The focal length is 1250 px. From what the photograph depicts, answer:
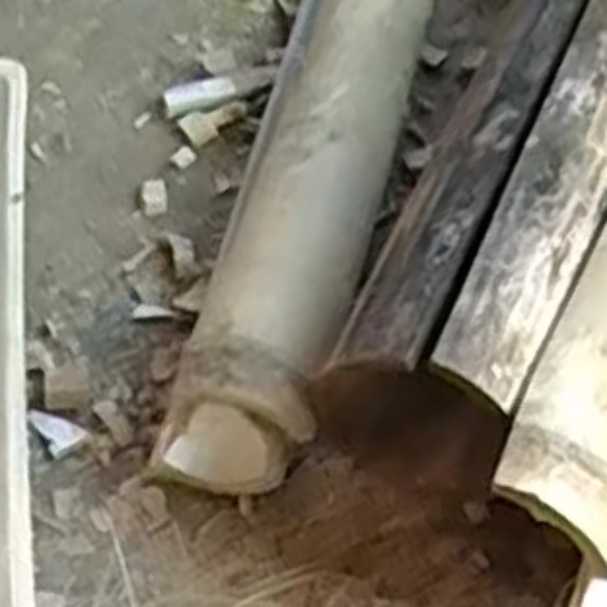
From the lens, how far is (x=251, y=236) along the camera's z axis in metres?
0.664

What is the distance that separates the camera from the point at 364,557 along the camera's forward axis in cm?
57.3

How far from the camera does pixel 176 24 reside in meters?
0.838

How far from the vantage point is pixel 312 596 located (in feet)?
1.852

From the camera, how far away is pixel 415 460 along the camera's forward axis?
0.603 metres

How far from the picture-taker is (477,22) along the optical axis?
2.697ft

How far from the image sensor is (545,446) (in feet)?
1.638

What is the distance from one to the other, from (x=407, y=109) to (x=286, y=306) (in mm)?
200

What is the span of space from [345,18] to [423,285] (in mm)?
280

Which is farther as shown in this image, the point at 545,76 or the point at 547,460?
the point at 545,76

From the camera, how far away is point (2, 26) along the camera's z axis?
84.0 centimetres

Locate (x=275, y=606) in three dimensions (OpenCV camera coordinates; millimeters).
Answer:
(-13, 138, 565)

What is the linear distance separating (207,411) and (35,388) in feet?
0.337

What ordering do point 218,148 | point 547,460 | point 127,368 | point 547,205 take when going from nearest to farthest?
point 547,460
point 547,205
point 127,368
point 218,148

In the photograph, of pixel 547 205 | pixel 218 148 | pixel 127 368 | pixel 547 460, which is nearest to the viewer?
pixel 547 460

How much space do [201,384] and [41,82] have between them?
308 mm

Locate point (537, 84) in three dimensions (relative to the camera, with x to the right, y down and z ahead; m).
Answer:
(0.115, -0.107, 0.618)

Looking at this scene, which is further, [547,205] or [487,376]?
[547,205]

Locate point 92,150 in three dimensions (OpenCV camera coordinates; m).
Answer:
(-0.130, -0.094, 0.781)

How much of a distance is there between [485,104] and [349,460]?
0.626ft

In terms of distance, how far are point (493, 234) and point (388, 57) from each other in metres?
0.244

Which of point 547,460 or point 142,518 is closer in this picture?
point 547,460

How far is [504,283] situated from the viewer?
53.9 centimetres
